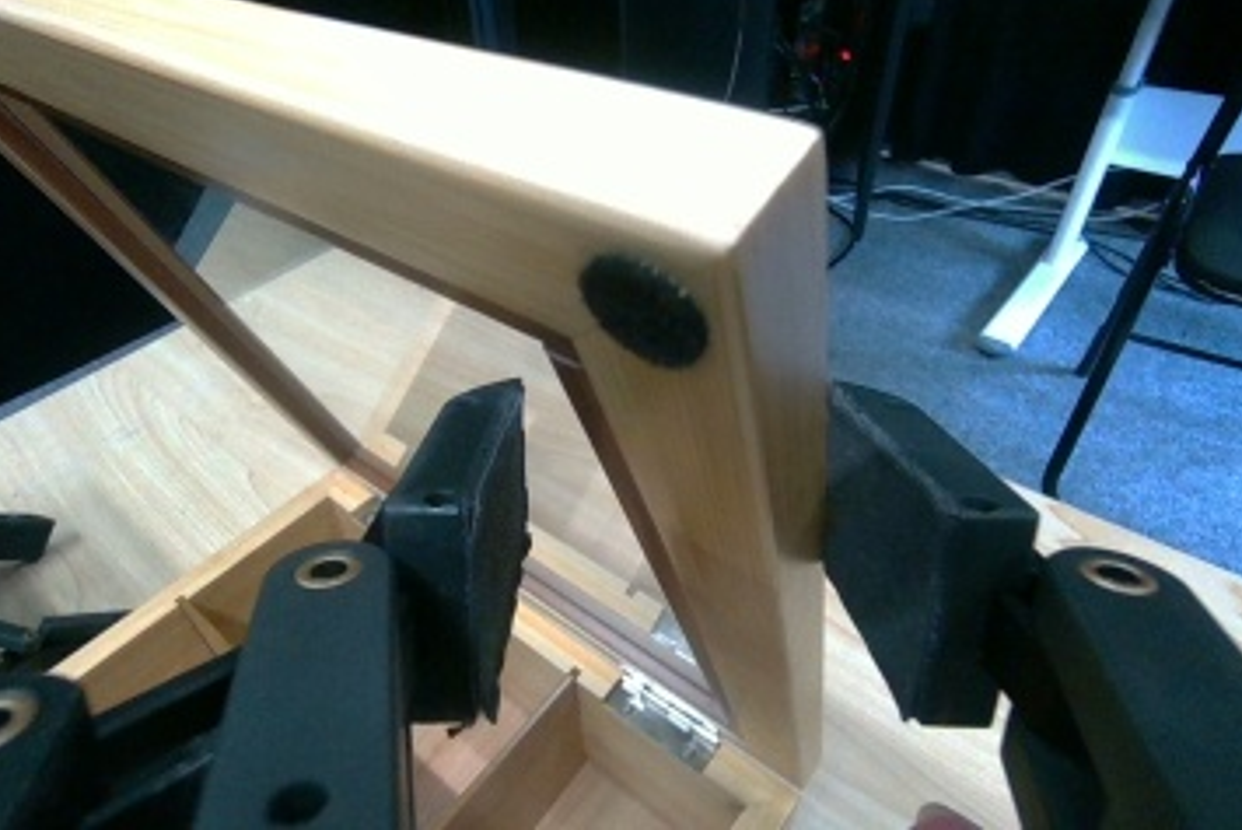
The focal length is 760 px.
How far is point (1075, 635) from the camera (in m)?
0.059
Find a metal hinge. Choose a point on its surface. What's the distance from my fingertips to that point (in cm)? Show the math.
Where the fingertips would meet: pixel (657, 453), depth ~ 11.2 cm
Metal hinge: pixel (687, 733), depth ~ 24.0 cm
Ahead = object depth - fingertip depth = 24.0 - 11.2 = 12.8 cm
Right of the fingertips ~ 2.0 cm
Down from the fingertips ~ 9.6 cm
Total distance = sqrt(ahead**2 + right**2 + down**2) = sqrt(12.8**2 + 2.0**2 + 9.6**2) = 16.1 cm
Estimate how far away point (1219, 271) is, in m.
0.850
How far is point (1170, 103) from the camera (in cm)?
132.2
